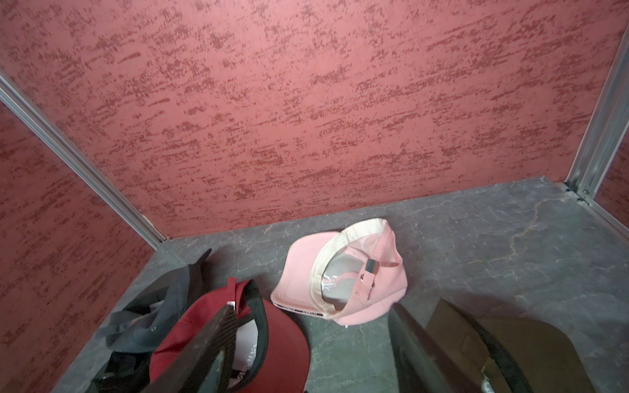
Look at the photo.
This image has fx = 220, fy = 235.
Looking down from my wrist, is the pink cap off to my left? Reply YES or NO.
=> NO.
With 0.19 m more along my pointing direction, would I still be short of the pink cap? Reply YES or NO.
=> YES.
